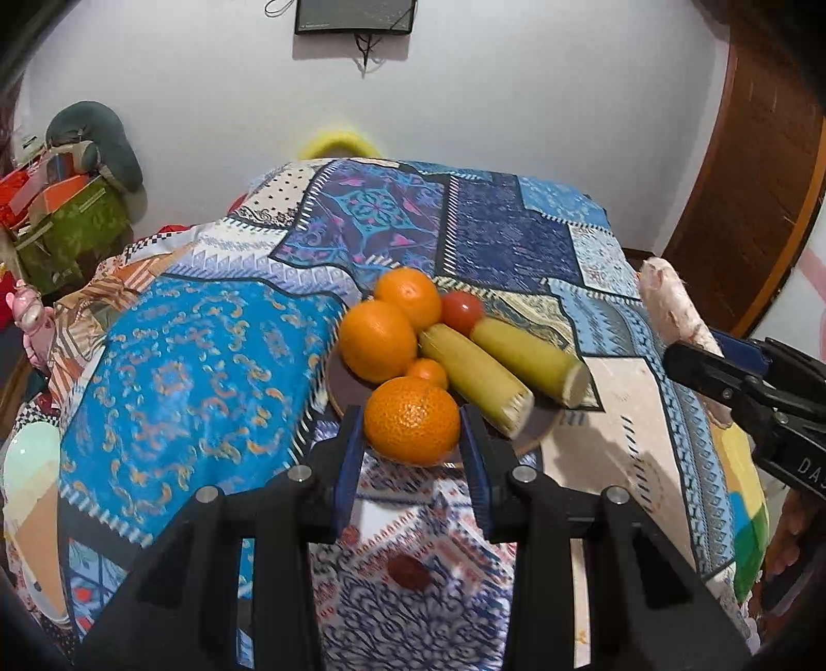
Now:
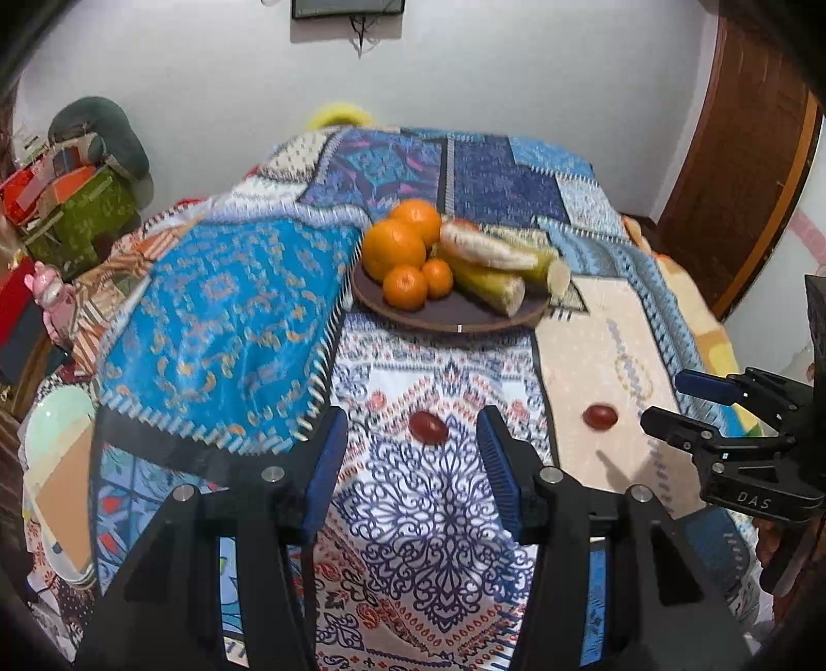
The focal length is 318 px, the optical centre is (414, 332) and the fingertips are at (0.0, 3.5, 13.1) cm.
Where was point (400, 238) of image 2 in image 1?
[385, 329]
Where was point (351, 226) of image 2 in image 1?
[331, 294]
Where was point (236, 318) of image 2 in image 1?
[189, 422]
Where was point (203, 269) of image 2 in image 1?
[156, 347]
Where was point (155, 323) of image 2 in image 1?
[104, 415]
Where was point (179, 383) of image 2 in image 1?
[134, 492]
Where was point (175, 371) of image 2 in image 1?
[128, 478]
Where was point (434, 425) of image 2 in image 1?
[415, 570]
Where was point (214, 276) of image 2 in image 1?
[167, 361]
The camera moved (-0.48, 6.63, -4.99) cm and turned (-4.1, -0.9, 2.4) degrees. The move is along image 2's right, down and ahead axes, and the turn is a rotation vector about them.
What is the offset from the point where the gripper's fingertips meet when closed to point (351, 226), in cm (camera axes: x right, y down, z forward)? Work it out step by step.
In image 1: (331, 294)
Lens distortion: too large to triangulate
Depth by eye ≈ 33.2 cm
Right of the camera ≈ -6.9 cm
Down from the camera ≈ -11.8 cm
From the fingertips = (right, down, depth) - fingertips = (-6.9, -11.8, 33.2) - (0.0, 3.5, 13.1) = (-6.9, -15.3, 20.1) cm
Between the fingers? no
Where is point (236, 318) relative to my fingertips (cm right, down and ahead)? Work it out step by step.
In image 1: (189, 422)
Lens distortion: too large to triangulate
Depth by eye ≈ 22.5 cm
Right of the camera ≈ -14.2 cm
Down from the camera ≈ -1.1 cm
From the fingertips = (right, down, depth) - fingertips = (-14.2, -1.1, 22.5) - (0.0, 3.5, 13.1) = (-14.2, -4.6, 9.4) cm
Between the fingers? no
